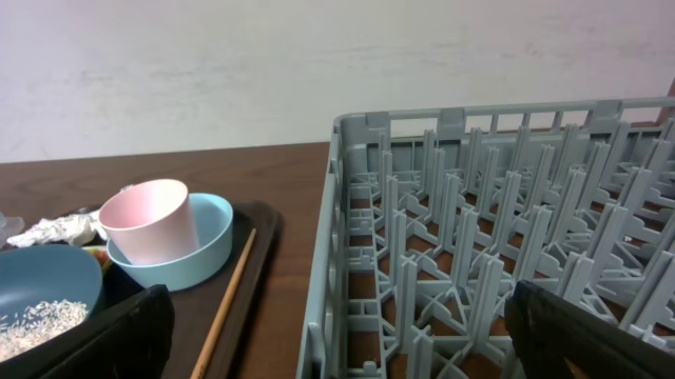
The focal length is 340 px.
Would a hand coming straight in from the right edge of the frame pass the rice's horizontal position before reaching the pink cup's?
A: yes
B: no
B

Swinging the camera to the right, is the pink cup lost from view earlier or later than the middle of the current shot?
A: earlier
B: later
A

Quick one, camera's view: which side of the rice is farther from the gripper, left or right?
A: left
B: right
A

